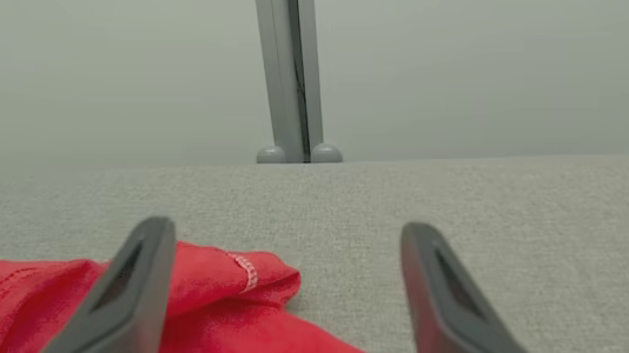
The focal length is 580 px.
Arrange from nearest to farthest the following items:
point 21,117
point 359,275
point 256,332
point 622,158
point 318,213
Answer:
point 256,332 < point 359,275 < point 318,213 < point 622,158 < point 21,117

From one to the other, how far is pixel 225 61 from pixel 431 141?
264 mm

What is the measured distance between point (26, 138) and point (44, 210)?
16.85 inches

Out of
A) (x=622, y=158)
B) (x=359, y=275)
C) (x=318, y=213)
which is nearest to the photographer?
(x=359, y=275)

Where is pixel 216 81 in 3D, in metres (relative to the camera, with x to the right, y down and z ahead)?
(-0.119, -0.114, 0.696)

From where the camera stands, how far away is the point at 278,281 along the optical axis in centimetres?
25.7

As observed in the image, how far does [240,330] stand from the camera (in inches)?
9.12

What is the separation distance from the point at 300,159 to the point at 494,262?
0.466 meters

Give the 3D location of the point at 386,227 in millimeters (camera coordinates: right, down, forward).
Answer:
(41, 29, 332)

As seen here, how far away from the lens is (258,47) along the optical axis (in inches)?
26.45

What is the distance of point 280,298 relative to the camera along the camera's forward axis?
25.5 cm

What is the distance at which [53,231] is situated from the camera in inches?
14.12

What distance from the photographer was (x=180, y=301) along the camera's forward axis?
8.61 inches

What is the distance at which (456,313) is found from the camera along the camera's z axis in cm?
8.4

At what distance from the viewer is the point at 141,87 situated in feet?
2.324

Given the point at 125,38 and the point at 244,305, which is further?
the point at 125,38

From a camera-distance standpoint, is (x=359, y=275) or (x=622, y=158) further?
(x=622, y=158)

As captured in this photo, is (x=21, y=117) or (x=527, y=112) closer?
(x=527, y=112)

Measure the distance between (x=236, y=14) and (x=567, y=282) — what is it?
491 mm

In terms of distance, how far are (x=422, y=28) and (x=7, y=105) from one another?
532mm

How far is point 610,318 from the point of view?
10.08 inches

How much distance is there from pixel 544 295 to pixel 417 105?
17.17 inches

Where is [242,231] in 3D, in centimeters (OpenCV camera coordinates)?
(-4.3, 3.2, 33.7)
